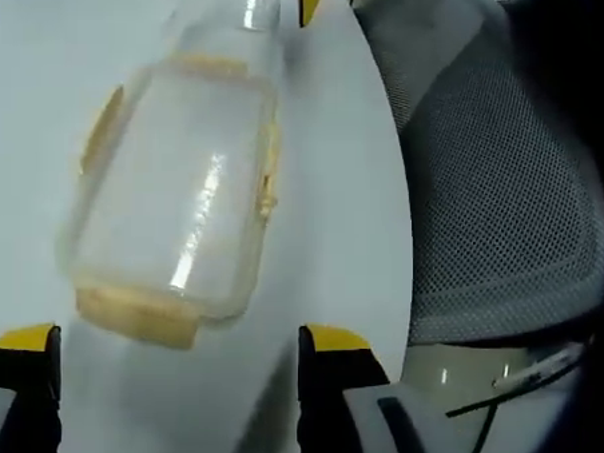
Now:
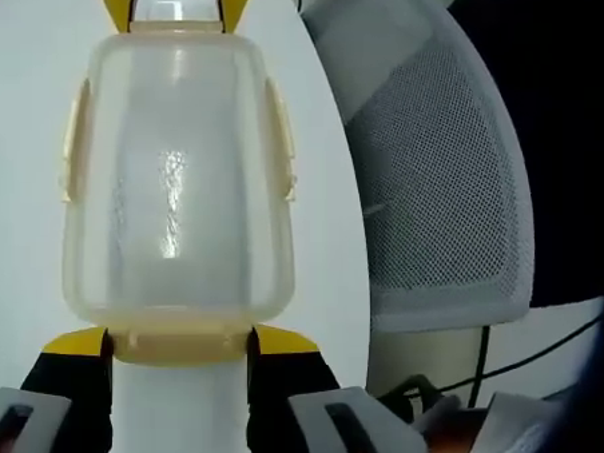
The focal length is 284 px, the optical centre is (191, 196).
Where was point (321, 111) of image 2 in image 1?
[366, 77]
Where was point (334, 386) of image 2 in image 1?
on the gripper
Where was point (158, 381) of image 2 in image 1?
[80, 322]
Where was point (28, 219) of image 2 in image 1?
[24, 108]
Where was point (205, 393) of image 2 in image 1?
[140, 366]
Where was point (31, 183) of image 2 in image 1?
[42, 80]
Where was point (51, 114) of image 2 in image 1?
[86, 33]
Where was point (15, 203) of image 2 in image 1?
[19, 94]
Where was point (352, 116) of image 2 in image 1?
[401, 100]
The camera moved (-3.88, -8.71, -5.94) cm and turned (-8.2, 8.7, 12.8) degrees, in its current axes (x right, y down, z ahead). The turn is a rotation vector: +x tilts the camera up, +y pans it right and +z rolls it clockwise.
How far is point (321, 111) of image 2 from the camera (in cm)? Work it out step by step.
Same point in image 1: (366, 77)
Lens distortion: too large to triangulate
Depth ~ 28.3 cm
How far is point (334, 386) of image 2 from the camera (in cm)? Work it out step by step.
Same point in image 1: it moves with the camera, so can't triangulate
Depth ~ 6.1 cm
